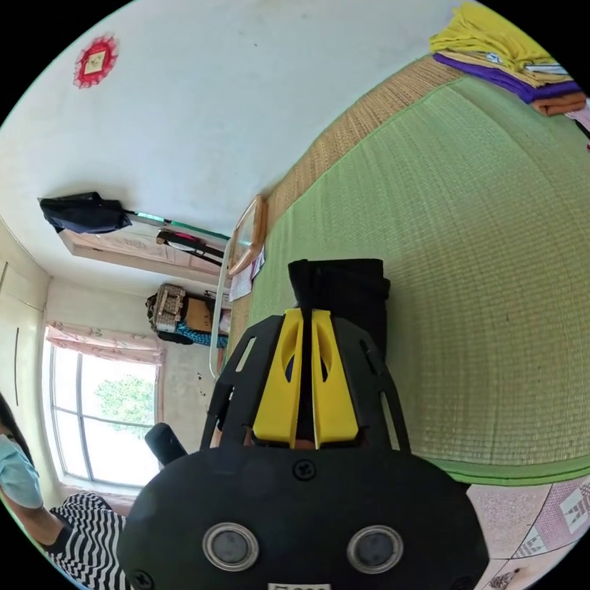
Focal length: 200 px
Who's closer to the camera, the spot at 140,389 or the spot at 261,168?

The nearer to the camera, of the spot at 140,389 and the spot at 261,168, is the spot at 261,168.

Quick one: depth of the spot at 403,330?

By my estimate, the spot at 403,330 is 12.2 inches from the camera.

The spot at 176,243 further away than the spot at 210,148?

yes

Hey, which is nearer the camera, the spot at 209,380 or the spot at 422,167?

Measured from the camera, the closer of the spot at 209,380 and the spot at 422,167 is the spot at 422,167.

How far are the spot at 140,389 and the spot at 176,243 from each other?

The distance separating the spot at 140,389 and the spot at 176,243 is roughly 105.8 inches.

